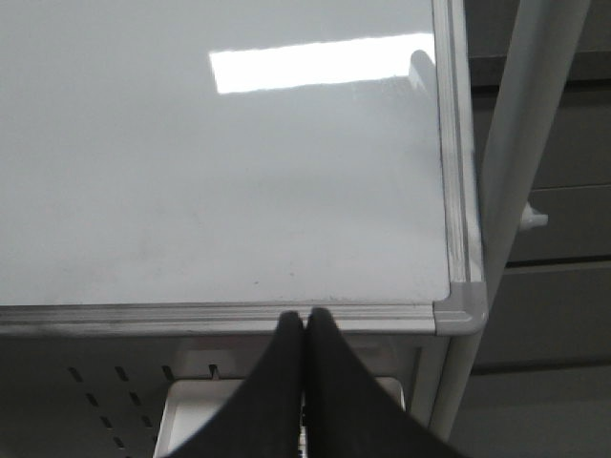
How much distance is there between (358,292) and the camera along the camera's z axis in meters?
0.29

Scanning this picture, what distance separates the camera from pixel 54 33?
31.2 centimetres

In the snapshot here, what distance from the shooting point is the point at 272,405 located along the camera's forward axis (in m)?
0.07

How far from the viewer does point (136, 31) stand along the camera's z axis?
314mm

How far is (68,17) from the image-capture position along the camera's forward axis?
31.3 centimetres

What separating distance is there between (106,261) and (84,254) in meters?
0.01

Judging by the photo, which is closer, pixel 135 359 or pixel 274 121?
pixel 274 121

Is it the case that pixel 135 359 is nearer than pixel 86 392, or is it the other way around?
pixel 135 359

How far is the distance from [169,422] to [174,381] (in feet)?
0.13

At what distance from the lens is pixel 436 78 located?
0.30 meters

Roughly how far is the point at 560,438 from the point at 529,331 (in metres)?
0.31

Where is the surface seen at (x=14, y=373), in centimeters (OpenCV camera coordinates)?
(-26.4, 13.8, 42.2)

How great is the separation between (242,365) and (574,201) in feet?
2.12

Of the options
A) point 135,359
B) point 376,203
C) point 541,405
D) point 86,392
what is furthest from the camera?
point 541,405

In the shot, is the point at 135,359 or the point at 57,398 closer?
the point at 135,359

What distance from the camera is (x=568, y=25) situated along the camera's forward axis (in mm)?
194

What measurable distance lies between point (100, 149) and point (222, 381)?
0.24 meters

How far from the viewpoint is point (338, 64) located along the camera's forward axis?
30.9cm

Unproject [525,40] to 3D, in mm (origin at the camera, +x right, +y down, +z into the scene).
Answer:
(96, -79, 209)

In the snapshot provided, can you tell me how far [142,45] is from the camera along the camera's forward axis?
313 millimetres

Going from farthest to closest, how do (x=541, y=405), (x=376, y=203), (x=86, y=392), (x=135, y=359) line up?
(x=541, y=405) → (x=86, y=392) → (x=135, y=359) → (x=376, y=203)

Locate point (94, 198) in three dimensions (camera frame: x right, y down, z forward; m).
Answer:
(-0.138, -0.013, 0.301)

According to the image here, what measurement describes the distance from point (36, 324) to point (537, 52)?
310 mm
